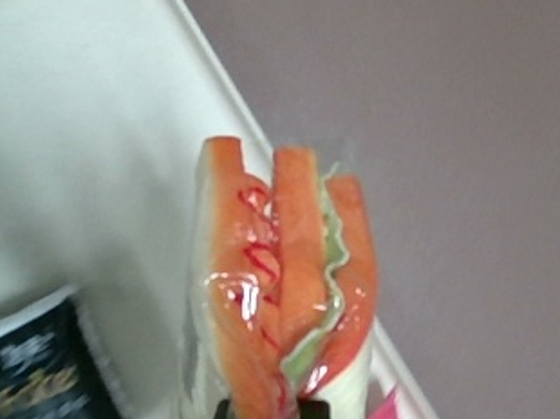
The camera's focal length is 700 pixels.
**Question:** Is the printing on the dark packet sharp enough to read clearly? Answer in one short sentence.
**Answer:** No, the printing is too blurry to read clearly.

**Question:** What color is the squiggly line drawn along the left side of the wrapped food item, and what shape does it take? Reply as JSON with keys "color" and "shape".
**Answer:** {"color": "red", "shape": "zigzag"}

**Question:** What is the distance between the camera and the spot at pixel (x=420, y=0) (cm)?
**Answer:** Looking through the camera, the spot at pixel (x=420, y=0) is about 35 cm away.

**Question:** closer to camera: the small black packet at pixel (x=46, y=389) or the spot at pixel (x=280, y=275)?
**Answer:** Checking the small black packet at pixel (x=46, y=389) against the spot at pixel (x=280, y=275), the one with less depth is the spot at pixel (x=280, y=275).

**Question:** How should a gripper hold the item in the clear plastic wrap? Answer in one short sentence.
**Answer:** Grip it gently from both sides so that it isn't squashed and the wrap doesn't tear.

